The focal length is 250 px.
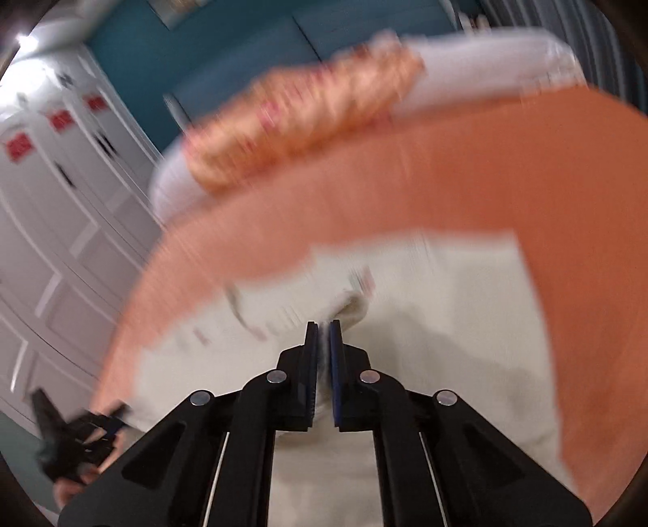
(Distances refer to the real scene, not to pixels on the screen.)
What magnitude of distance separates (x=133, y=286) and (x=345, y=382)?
5.139ft

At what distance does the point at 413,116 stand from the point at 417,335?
21.40 inches

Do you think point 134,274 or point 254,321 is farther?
point 134,274

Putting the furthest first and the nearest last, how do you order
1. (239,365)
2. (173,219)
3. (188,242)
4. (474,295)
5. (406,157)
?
(173,219) → (188,242) → (406,157) → (239,365) → (474,295)

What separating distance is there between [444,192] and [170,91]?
1.864 metres

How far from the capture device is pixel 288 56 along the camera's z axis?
1.059m

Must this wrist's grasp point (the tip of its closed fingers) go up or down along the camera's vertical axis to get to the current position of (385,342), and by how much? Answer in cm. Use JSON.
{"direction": "down", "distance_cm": 2.5}

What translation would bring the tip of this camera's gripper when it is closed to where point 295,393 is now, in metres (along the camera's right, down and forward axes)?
(-0.011, 0.006, -0.055)

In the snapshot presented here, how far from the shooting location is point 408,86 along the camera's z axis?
1.469ft

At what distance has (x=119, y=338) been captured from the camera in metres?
0.471

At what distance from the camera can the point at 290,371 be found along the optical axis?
0.086 metres

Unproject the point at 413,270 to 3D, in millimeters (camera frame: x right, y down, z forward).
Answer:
(78, 6, 207)

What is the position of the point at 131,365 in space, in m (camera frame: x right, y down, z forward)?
(-0.392, 0.207, 0.367)

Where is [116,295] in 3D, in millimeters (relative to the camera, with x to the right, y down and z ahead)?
(-1151, 177, 1025)

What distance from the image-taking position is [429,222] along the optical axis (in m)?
0.264

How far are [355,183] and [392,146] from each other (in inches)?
5.12

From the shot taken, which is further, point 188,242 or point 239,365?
point 188,242

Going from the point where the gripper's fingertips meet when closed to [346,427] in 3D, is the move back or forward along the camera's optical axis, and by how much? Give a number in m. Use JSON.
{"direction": "back", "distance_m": 0.064}

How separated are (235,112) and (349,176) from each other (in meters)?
0.464

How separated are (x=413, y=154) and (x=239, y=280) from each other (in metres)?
0.357

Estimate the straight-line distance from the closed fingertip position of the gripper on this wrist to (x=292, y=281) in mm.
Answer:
172

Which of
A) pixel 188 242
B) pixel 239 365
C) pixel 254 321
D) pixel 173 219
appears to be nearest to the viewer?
pixel 239 365

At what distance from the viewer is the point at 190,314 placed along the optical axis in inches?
13.80

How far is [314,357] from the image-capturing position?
0.094m

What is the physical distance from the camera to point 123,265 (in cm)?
112.3

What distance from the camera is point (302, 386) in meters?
0.077

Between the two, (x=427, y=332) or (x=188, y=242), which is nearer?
(x=427, y=332)
